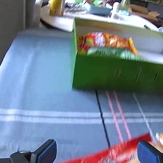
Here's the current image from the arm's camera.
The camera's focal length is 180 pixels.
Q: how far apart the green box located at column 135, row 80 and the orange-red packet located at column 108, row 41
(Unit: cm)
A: Roughly 13.6 cm in a straight line.
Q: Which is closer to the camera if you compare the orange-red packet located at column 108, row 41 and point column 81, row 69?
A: Point column 81, row 69 is nearer.
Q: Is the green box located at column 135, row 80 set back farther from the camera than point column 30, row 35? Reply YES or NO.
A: NO
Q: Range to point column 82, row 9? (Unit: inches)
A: It's about 42.3 in away.
